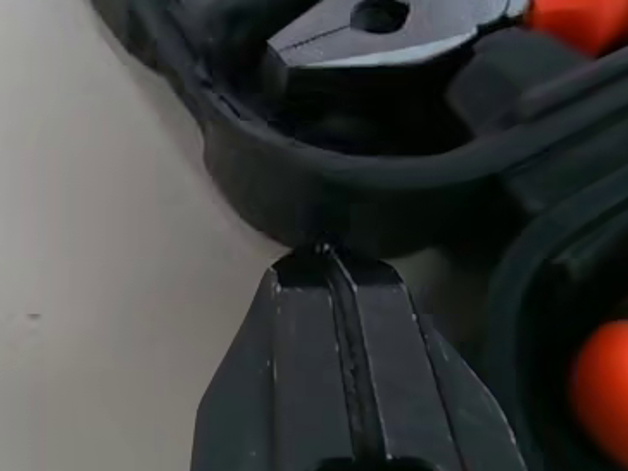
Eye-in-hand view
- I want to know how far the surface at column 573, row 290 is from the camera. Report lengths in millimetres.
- Approximately 89 mm.
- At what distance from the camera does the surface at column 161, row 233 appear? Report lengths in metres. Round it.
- The camera is 0.12 m from the surface at column 161, row 233.
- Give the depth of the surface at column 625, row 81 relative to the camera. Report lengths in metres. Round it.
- 0.11 m or so.
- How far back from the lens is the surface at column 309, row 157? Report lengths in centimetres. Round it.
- Depth: 9 cm.
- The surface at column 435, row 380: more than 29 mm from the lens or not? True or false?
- true
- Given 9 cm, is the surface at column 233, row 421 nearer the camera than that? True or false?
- true
